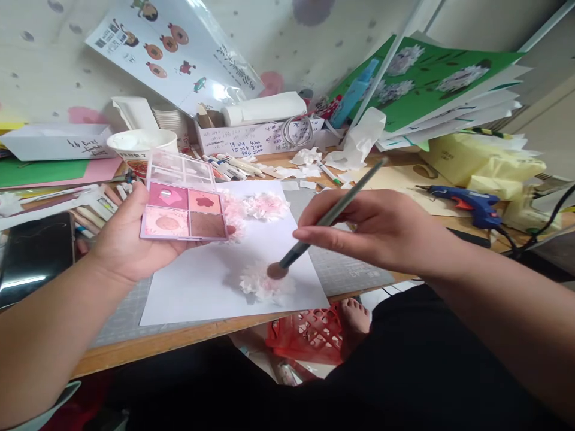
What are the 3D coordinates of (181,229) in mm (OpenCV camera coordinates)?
(-110, 19, 177)

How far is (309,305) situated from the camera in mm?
227

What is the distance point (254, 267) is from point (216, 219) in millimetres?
94

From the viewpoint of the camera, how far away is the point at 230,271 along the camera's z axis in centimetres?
23.8

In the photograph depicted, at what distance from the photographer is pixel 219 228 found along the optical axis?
21.3 centimetres

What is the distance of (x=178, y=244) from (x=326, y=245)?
0.17 metres

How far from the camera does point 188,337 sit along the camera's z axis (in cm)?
18.0

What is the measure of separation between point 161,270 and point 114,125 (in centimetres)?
49.5

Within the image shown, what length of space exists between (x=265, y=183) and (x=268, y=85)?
0.37 m

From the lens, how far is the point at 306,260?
275mm

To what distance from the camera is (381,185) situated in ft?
1.53

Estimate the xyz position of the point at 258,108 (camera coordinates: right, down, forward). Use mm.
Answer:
(-62, -305, 392)

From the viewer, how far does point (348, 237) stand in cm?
13.2

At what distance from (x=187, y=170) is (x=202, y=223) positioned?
4.79 inches

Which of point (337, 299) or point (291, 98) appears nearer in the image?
point (337, 299)

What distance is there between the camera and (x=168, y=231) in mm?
166

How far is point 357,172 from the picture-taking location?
0.50 meters

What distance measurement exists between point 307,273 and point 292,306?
5.5cm

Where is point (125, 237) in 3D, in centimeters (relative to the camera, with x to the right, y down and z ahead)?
(-13.8, 2.5, 13.6)

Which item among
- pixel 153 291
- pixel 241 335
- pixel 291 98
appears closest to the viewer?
pixel 153 291

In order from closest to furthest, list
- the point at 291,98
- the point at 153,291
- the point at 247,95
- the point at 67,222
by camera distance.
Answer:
1. the point at 153,291
2. the point at 67,222
3. the point at 291,98
4. the point at 247,95

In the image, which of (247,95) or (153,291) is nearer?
(153,291)
